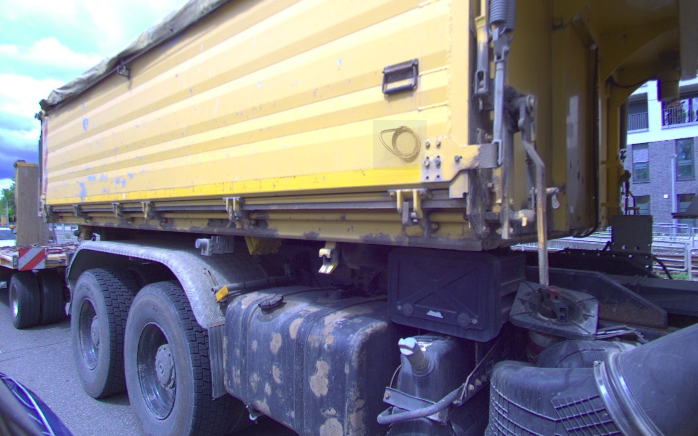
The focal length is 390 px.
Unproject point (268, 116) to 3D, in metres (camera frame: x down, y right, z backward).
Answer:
(-0.48, -0.39, -1.91)

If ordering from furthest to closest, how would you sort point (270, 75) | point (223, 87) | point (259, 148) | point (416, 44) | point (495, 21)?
point (259, 148) → point (223, 87) → point (270, 75) → point (416, 44) → point (495, 21)

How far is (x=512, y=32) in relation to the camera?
1.00 meters

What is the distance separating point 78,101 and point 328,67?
9.51ft

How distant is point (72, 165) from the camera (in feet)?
11.0

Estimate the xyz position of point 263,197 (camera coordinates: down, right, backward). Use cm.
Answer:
(-8, -35, -160)

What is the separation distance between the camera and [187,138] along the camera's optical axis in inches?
70.7

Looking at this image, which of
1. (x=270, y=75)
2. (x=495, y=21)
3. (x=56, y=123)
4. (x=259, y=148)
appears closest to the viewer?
(x=495, y=21)

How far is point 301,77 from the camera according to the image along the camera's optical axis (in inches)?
59.4

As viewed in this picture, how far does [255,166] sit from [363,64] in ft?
2.68

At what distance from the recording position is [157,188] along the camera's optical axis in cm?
236

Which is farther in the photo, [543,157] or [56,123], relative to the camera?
[56,123]

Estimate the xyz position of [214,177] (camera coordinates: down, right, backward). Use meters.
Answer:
(-0.19, -0.66, -1.92)

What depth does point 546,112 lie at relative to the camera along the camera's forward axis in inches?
48.7

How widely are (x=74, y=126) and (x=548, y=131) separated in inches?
145

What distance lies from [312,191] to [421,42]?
2.14 feet

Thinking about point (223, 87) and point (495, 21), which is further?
point (223, 87)

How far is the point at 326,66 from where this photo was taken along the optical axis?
1.39 m

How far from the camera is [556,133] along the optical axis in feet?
4.03

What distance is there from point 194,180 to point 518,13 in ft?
5.32

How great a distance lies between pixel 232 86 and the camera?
5.15 feet

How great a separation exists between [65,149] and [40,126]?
1096 mm

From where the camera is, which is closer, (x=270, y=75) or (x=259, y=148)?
(x=270, y=75)
